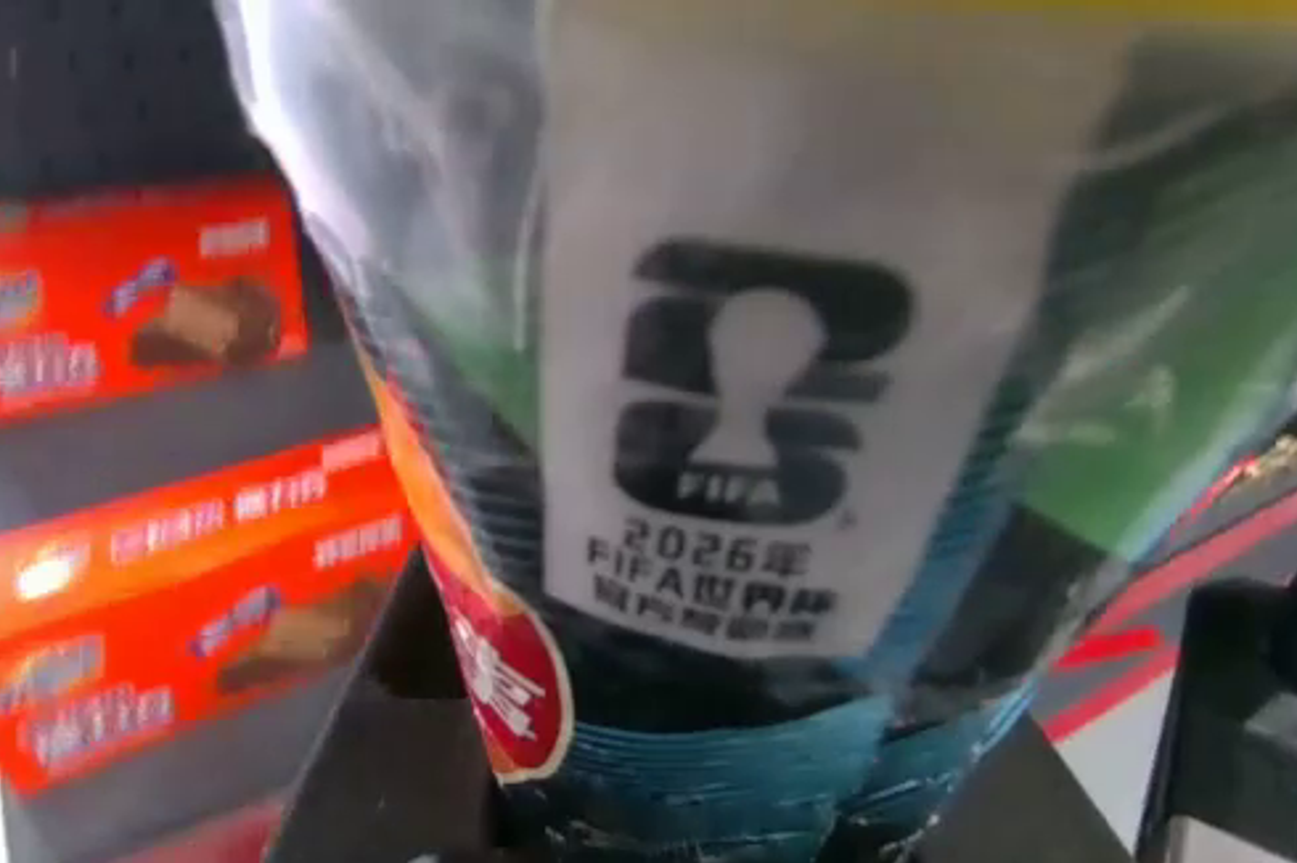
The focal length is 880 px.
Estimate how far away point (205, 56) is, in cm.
38.8
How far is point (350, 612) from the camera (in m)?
0.32
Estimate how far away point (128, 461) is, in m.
0.42
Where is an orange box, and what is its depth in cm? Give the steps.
Location: (104, 295)
Endpoints: (88, 197), (110, 394)
Size in pixels = √((110 − 88)² + (394 − 197)²) = 198 px
Actual size ≈ 9.5 cm
Depth = focal length × actual size / size in pixels = 880 × 9.5 / 198 = 42.2 cm
